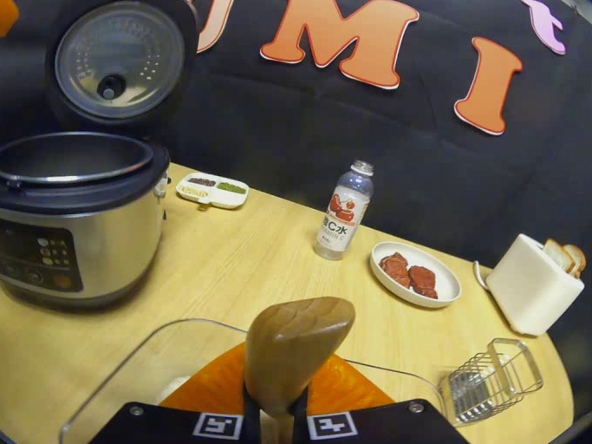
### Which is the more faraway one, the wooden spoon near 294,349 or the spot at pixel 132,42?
The spot at pixel 132,42.

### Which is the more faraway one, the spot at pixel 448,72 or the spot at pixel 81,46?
The spot at pixel 448,72.

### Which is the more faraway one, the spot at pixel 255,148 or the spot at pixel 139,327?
The spot at pixel 255,148.

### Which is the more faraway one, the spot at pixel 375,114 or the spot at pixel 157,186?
The spot at pixel 375,114.

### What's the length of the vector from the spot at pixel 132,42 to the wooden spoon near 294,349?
~41 cm.

